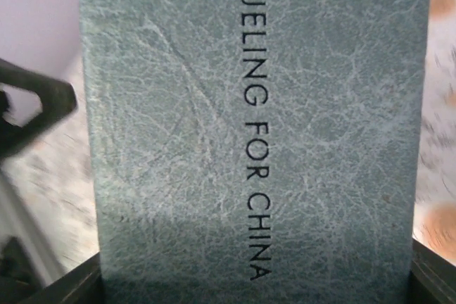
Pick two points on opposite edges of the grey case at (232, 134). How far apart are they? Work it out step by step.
Actual size ≈ 7.0 cm
Edges: (90, 134), (418, 134)
Size in pixels = 418 − 90 = 328 px
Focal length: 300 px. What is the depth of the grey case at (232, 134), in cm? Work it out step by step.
Depth = focal length × actual size ÷ size in pixels = 300 × 7.0 ÷ 328 = 6.4 cm
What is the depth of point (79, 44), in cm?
57.9
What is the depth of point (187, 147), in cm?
6.4
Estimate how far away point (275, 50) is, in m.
0.062
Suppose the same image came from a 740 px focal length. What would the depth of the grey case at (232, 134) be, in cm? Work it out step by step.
Depth = focal length × actual size ÷ size in pixels = 740 × 7.0 ÷ 328 = 15.8 cm
